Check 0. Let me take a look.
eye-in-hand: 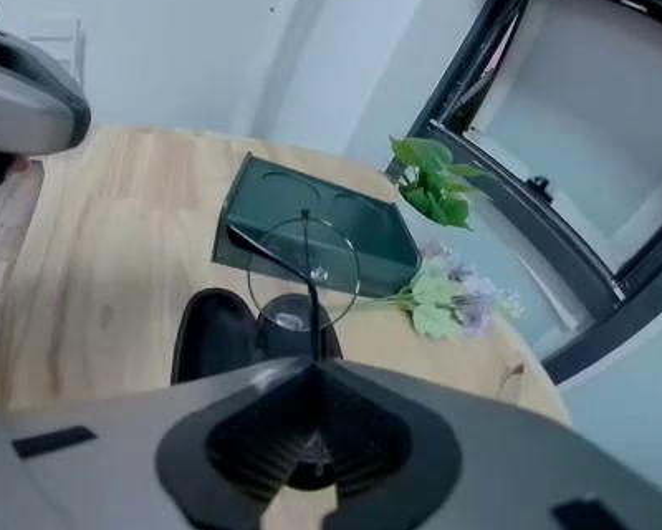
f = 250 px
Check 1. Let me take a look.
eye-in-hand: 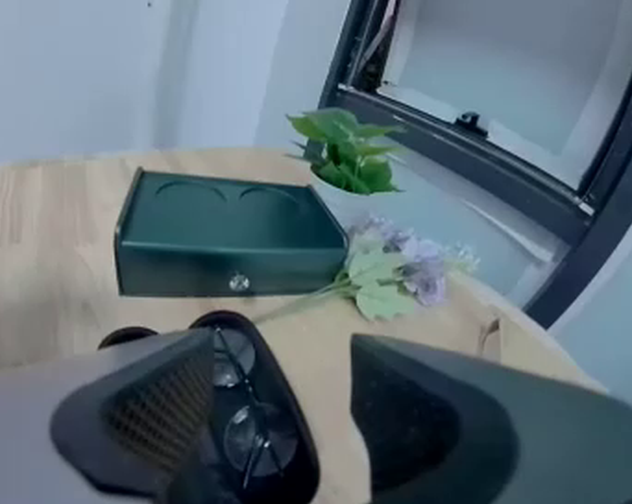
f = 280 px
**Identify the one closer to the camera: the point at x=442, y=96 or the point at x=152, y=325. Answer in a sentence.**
The point at x=152, y=325 is nearer the lens.

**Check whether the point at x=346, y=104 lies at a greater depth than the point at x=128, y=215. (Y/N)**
Y

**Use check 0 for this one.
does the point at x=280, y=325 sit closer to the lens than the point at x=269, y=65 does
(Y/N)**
Y

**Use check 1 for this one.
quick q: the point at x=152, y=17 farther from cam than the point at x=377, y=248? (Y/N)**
Y

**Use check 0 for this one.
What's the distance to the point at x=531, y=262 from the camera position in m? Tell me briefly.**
0.651 meters, roughly.

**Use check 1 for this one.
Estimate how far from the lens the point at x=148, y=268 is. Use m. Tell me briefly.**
About 0.238 meters from the camera.

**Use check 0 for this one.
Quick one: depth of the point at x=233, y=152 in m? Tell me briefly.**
Somewhere near 0.447 meters.

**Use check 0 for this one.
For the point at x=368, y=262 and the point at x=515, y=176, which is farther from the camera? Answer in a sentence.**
It would be the point at x=515, y=176.

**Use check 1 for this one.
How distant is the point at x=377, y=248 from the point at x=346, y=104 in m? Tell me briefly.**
Around 0.741 meters, point to point.

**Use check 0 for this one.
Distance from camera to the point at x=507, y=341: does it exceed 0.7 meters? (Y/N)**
N

